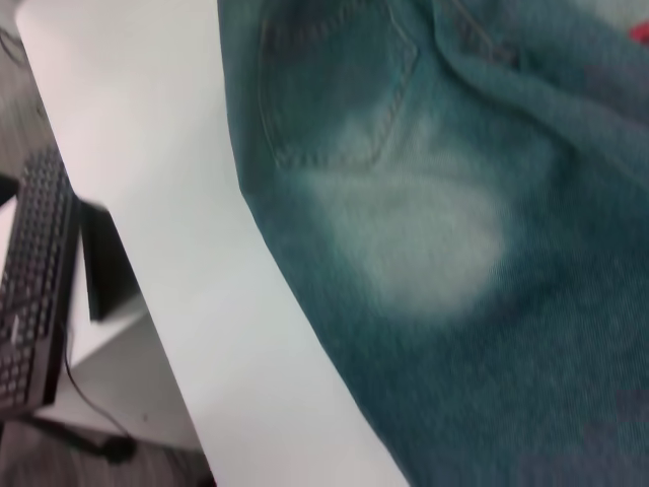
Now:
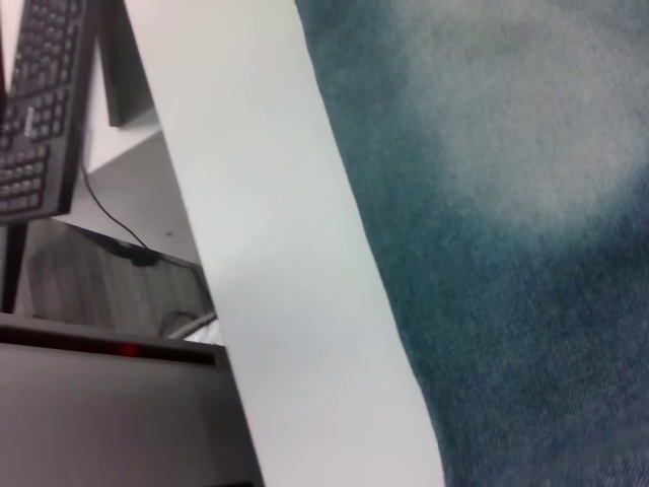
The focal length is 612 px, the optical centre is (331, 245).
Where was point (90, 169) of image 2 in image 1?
[73, 362]
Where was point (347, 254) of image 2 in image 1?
[307, 367]
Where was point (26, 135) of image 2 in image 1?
[13, 341]
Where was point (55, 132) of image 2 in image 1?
[40, 335]
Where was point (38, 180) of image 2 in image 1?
[23, 379]
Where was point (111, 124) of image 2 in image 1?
[91, 320]
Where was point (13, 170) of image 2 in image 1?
[0, 375]
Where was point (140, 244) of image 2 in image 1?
[120, 431]
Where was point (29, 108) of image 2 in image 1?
[16, 317]
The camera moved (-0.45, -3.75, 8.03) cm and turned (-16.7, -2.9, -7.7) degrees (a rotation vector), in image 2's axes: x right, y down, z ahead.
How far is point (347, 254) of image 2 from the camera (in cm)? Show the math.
Match in image 1: (307, 367)
Lens distortion: small
Without the rotation = (307, 367) rotated by (16.7, 2.9, 7.7) degrees = (334, 185)
Disparity in y = 185 - 254 = -69 px
Pixels from centre = 185 - 245 = -60 px
Depth = (focal length * move down - pixels from centre * move ahead) / disparity = (612 * (-3.75) - (-60) * 8.03) / (-69) = (-2295 - (-481.8)) / (-69) = -1813.2 / (-69) = 26.3 cm
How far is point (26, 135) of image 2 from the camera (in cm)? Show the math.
Match in image 1: (13, 341)
Lens distortion: small
Without the rotation = (13, 341) rotated by (16.7, 2.9, 7.7) degrees = (52, 121)
Disparity in x = 52 - 26 = 26 px
Pixels from centre = 52 - 331 = -279 px
Depth = (focal length * move right - pixels from centre * move ahead) / disparity = (612 * (-0.45) - (-279) * 8.03) / 26 = (-275.4 - (-2240.37)) / 26 = 1964.97 / 26 = 75.6 cm
